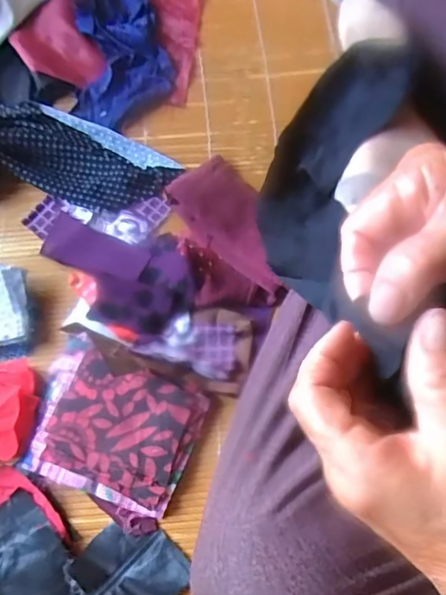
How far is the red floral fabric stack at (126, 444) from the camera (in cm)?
40.9
